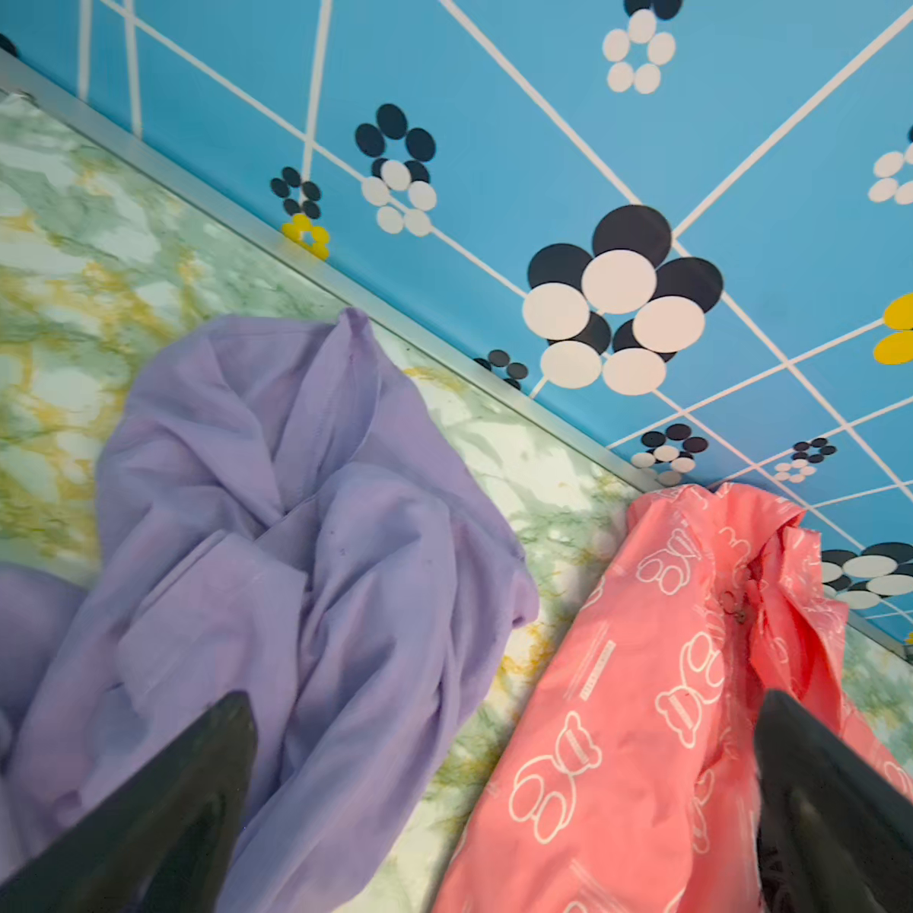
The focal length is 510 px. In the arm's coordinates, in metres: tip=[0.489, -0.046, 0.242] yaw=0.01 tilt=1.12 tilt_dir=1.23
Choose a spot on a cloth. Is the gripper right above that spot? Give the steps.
Cloth: at (615, 819)
Where the gripper would land: (229, 745)
Error right in the image ≈ 0.222 m
Error up in the image ≈ -0.039 m
Image right, in the arm's axes = (cos(yaw), sin(yaw)) = (cos(0.01), sin(0.01)) = (1.000, 0.010)
Image up, in the arm's axes = (-sin(yaw), cos(yaw)) = (-0.010, 1.000)
Move = error right × image right + error up × image up = 0.222 × (1.000, 0.010) + (-0.039) × (-0.010, 1.000) = (0.222, -0.037) m
New position = tip + move = (0.489, -0.046) + (0.222, -0.037) = (0.711, -0.083) m
Length of the move = √(0.222² + (-0.037)²) = 0.225 m
Lined up (within 0.02 m)? 0.225 ≥ 0.02, so no
